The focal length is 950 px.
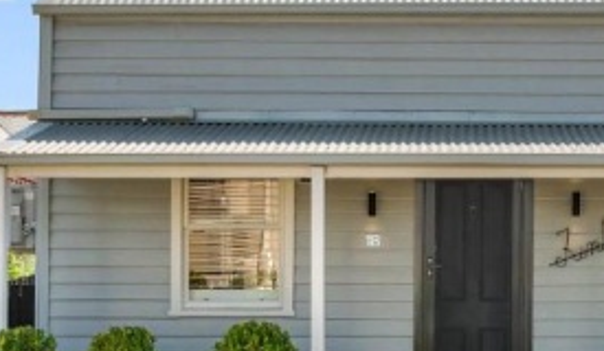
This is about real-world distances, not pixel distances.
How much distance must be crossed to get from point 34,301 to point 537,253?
207 inches

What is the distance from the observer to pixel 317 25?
9.53 m

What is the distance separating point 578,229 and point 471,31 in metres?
2.23

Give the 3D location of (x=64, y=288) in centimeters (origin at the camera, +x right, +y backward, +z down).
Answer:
(-222, -954, 108)

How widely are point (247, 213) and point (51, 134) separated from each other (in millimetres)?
1900

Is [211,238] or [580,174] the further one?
[211,238]

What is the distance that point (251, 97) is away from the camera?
959 centimetres

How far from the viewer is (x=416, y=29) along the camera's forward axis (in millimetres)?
9381

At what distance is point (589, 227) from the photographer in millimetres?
8716

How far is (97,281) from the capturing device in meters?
9.51

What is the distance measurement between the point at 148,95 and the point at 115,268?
5.65 feet

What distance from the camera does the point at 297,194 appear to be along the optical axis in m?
9.21

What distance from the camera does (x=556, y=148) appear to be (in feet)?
25.9

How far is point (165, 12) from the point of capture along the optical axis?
967 cm

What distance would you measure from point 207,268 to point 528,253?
3.09 meters

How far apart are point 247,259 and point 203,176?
1238 millimetres

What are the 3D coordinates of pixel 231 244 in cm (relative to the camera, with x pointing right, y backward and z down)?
(-66, -939, 67)

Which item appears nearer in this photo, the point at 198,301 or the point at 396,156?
the point at 396,156

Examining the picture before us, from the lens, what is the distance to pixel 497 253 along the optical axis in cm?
887

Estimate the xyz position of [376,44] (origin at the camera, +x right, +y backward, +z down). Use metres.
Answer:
(0.74, -9.44, -1.30)
